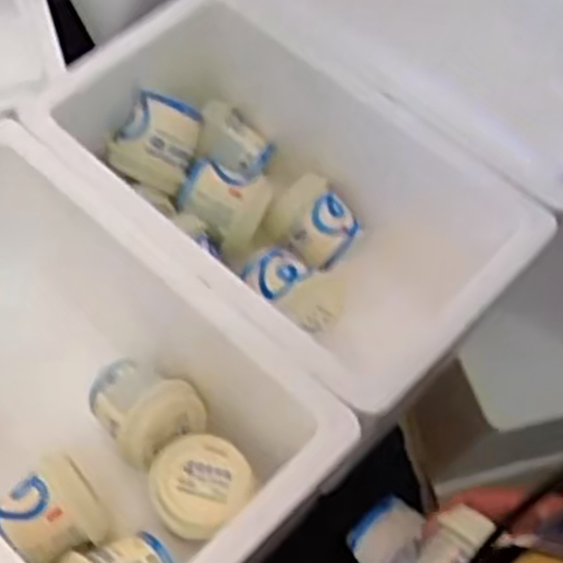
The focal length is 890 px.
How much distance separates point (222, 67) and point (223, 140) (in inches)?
2.28

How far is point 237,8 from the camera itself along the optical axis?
70.8cm

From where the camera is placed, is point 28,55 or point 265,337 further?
point 28,55

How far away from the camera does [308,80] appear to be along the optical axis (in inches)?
28.06

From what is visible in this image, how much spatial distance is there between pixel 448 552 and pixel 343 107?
35.2 cm

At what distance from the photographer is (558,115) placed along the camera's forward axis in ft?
2.26

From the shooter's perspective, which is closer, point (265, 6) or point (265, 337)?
point (265, 337)

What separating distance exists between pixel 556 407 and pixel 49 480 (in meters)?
0.50

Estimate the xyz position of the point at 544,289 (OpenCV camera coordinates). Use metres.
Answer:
(0.241, 0.009, 0.863)

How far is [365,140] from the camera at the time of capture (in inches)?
28.02

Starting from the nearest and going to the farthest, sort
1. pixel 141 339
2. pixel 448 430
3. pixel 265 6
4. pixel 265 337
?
pixel 265 337, pixel 141 339, pixel 265 6, pixel 448 430

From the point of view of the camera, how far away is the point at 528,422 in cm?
85.3

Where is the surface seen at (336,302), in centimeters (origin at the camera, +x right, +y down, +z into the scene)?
(4.1, 1.7, 70.0)

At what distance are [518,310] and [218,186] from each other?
321mm

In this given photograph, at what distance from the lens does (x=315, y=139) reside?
2.437 ft

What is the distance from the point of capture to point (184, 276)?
580 millimetres

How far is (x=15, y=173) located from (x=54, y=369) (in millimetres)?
151

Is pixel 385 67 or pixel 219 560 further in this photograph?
pixel 385 67

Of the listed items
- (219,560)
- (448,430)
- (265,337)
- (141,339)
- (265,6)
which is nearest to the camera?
(219,560)

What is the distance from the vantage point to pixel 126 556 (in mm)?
558

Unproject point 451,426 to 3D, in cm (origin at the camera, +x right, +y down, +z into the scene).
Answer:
(15.8, 13.7, 85.1)

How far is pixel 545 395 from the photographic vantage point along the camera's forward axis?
859 millimetres

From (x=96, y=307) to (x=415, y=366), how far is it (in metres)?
0.23
